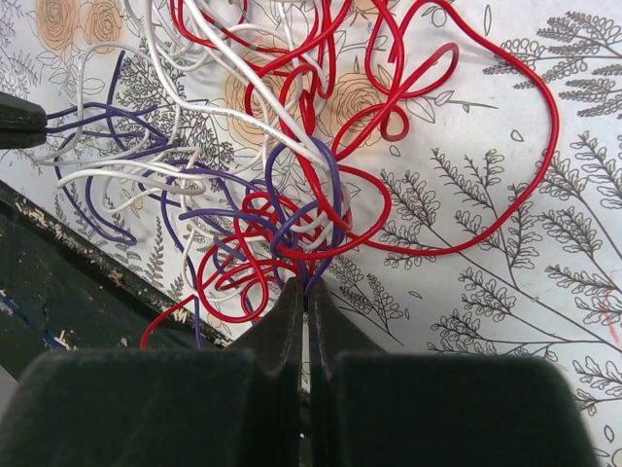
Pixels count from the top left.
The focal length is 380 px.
Q1. Between the spot at pixel (428, 308) and the spot at pixel (233, 202), which is further from where the shot was taken?
A1. spot at pixel (233, 202)

Q2. Report the point-to-point distance between the spot at pixel (9, 332) and the spot at pixel (299, 87). Give it in centimetres.
A2. 29.4

Q3. So how far away from us is the spot at pixel (531, 301) in this picture? Give it in centimetres.
A3. 11.8

Q4. Find the real distance, not the image one, between the spot at pixel (428, 308) and the spot at pixel (531, 301). Give it in centimetres.
A4. 3.2

Q5. Who is nearer to the camera, the spot at pixel (299, 87) or the spot at pixel (9, 332)?
A5. spot at pixel (299, 87)

